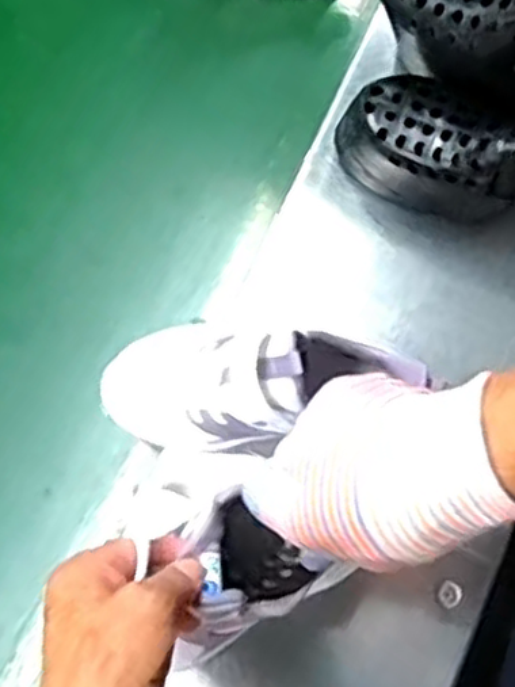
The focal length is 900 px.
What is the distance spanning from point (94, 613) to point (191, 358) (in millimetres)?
193

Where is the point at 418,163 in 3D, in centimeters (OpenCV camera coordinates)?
(10.5, -11.8, 58.1)

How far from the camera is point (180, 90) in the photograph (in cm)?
72.5

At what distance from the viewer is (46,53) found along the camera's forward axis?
74.1 cm

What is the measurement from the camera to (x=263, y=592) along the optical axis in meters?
0.516

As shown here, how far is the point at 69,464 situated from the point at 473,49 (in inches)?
15.35

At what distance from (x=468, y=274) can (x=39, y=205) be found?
33.4cm

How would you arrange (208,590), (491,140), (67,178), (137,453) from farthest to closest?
(67,178), (137,453), (491,140), (208,590)

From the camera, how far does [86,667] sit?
0.400 m

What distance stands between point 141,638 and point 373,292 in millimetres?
324

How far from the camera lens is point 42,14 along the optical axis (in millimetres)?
736

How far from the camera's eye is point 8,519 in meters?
0.645

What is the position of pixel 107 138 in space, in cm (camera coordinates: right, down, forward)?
(-11.9, -16.4, 72.4)

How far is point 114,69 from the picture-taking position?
73.2 cm

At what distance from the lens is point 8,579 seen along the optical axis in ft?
2.090

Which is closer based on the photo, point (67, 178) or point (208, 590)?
point (208, 590)

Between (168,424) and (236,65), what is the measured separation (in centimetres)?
31.3

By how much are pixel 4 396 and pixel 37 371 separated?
0.092 ft

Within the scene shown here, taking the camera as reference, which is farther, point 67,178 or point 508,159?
point 67,178

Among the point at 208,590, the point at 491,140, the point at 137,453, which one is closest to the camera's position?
the point at 208,590

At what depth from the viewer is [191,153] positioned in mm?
718

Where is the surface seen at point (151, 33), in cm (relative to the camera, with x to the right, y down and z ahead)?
(-8.6, -25.3, 73.1)

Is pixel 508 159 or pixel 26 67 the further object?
pixel 26 67
